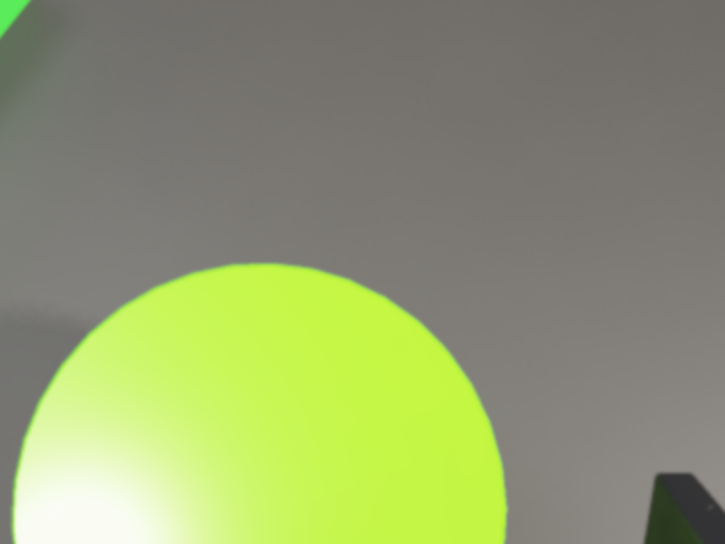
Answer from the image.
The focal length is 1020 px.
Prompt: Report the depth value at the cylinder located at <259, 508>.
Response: 11.0 cm.

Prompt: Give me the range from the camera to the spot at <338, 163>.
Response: 18.4 cm.

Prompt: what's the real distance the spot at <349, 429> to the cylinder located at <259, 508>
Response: 1.3 cm.

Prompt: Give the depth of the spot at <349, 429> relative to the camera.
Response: 11.3 cm.

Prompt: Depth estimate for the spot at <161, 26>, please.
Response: 19.2 cm.

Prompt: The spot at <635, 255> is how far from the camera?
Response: 18.1 cm.

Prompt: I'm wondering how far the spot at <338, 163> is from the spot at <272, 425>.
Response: 8.0 cm.

